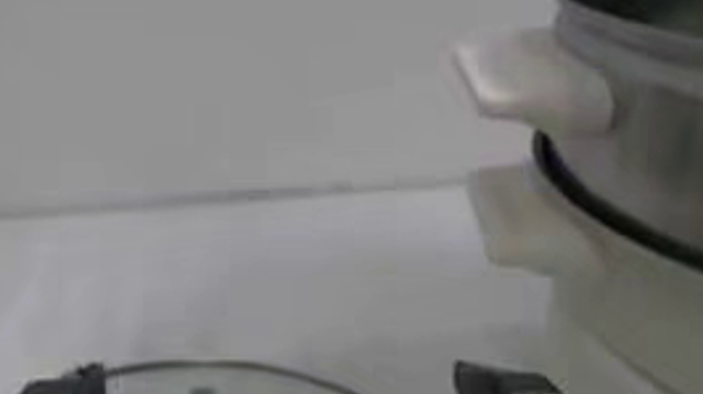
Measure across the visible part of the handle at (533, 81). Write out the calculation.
Real size ≈ 5.0 cm
Edges: (466, 81), (606, 81)
Size in the image = 606 - 466 = 140 px
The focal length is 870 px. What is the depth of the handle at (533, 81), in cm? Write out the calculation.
Distance = focal length × real size / size in the image = 870 × 5.0 / 140 = 31.1 cm
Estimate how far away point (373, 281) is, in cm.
57.4
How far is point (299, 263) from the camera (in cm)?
60.5
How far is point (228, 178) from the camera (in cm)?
70.7
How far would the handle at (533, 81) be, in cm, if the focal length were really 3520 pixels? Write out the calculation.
Distance = focal length × real size / size in the image = 3520 × 5.0 / 140 = 125.7 cm
